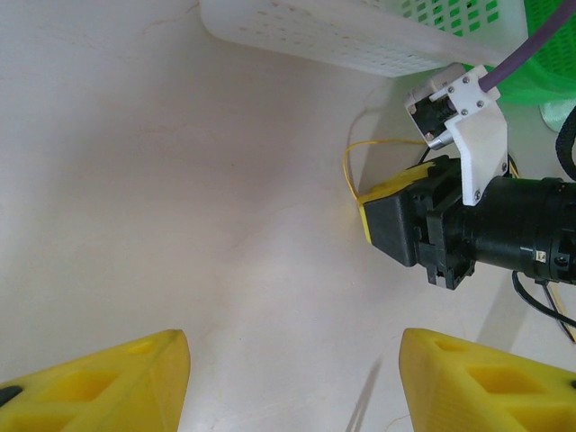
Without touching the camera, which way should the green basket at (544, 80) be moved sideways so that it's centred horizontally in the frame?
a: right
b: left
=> b
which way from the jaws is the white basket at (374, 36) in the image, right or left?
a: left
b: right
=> b
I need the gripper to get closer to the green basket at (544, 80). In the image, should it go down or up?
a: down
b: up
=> b
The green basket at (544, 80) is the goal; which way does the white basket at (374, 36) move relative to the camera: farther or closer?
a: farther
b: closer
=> a
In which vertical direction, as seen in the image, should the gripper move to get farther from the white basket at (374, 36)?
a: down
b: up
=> a
